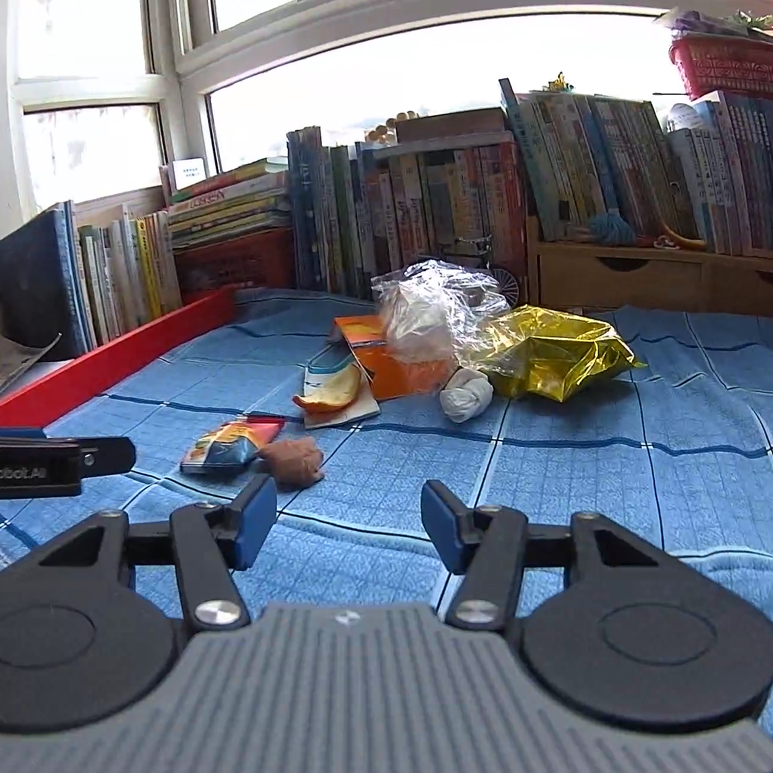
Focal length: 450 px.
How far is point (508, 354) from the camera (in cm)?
31.2
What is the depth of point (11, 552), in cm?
23.6
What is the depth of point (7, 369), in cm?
48.2
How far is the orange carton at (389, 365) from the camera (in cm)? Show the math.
Real size ≈ 9.3 cm
Edges: (343, 337), (431, 391)
Apparent size = √((431 − 343)² + (391 − 337)²) = 103 px
Depth = focal length × real size / apparent size = 450 × 9.3 / 103 = 40.6 cm
